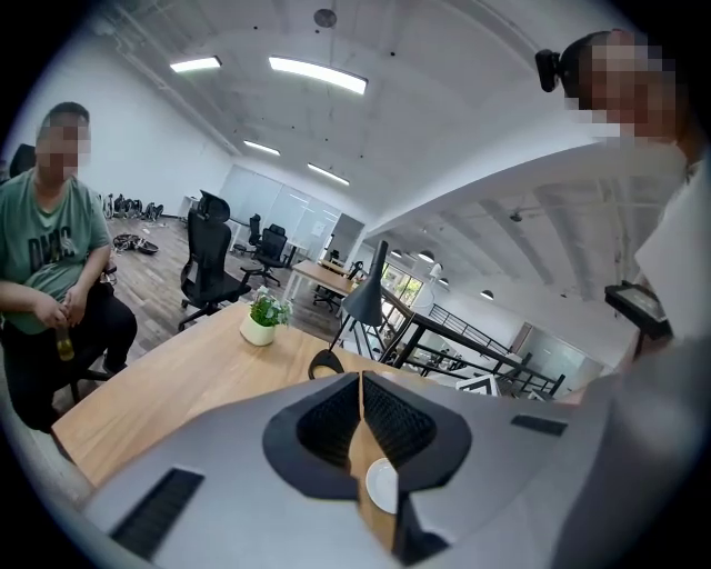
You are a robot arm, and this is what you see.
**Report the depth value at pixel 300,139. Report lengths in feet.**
about 12.2 feet

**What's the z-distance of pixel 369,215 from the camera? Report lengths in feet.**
about 17.2 feet

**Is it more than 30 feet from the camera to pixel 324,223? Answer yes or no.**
no

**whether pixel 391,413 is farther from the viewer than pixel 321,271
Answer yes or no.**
no

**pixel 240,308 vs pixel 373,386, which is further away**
pixel 240,308

